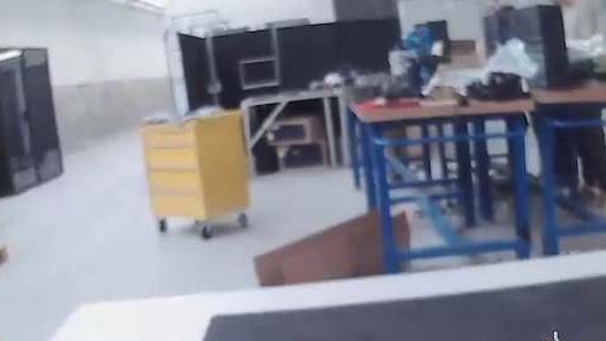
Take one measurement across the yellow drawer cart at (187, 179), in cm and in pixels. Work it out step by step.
Actual size ~ 76.4 cm
Edge pixels: (149, 185), (246, 170)
Size in pixels = sqrt((246 - 149)**2 + (185 - 170)**2) = 98 px
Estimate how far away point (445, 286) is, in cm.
103.9
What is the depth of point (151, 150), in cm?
516.4
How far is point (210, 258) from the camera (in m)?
4.369
